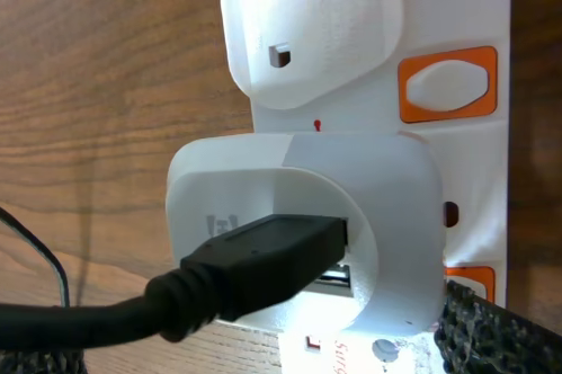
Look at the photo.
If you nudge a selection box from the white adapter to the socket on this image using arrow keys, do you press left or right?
right

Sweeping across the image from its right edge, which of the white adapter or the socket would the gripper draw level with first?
the socket

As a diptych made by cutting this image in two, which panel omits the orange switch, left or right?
left

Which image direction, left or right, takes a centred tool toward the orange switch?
right

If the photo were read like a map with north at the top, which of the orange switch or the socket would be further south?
the socket

